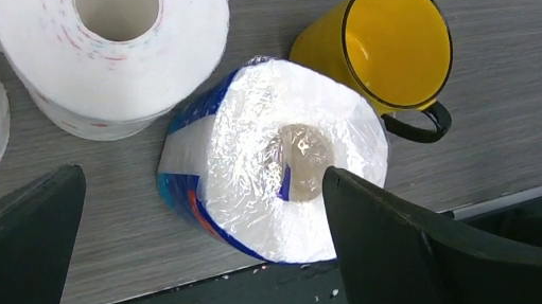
the yellow mug left/right of gripper ... right
fingertips → the flower-printed paper towel roll at (108, 0) ... 9.9 centimeters
